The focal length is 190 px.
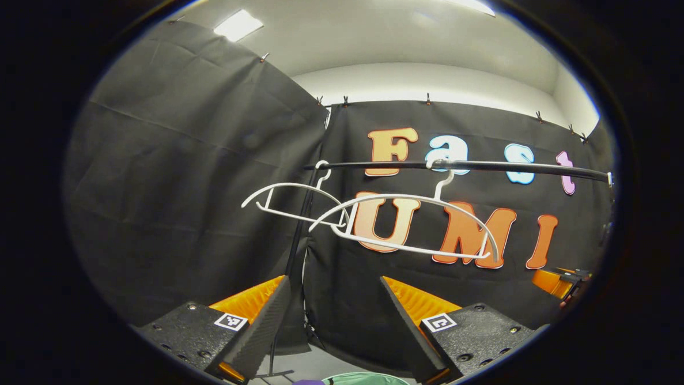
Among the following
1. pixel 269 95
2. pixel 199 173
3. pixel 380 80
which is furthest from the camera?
pixel 380 80

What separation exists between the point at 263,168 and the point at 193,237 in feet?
1.679

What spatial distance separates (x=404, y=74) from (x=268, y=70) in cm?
160.3

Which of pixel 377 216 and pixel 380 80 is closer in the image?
pixel 377 216

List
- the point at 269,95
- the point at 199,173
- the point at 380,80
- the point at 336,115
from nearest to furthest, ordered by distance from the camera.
the point at 199,173 → the point at 269,95 → the point at 336,115 → the point at 380,80

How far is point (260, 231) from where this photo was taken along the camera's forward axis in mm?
862

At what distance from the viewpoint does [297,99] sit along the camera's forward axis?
100.3 centimetres

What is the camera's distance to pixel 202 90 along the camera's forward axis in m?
0.507

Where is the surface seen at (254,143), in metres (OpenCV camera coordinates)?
(-0.428, -0.275, 0.803)

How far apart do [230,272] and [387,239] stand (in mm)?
779

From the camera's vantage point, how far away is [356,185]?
0.956 metres

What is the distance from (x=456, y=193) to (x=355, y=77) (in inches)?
84.76

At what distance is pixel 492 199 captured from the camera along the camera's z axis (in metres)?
0.564

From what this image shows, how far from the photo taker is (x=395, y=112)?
37.17 inches

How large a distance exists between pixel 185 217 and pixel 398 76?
234.3 cm

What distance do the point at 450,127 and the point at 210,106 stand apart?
112.9 cm

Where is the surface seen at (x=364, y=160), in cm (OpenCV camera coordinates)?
(12.1, -19.5, 97.0)

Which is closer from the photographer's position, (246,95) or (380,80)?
(246,95)

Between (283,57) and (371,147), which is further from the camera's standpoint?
(283,57)

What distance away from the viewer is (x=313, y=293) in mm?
943

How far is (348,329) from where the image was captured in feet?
2.494

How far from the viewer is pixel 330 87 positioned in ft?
6.942

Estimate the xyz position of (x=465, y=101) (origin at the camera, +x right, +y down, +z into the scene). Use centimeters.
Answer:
(66.9, -55.2, 71.4)
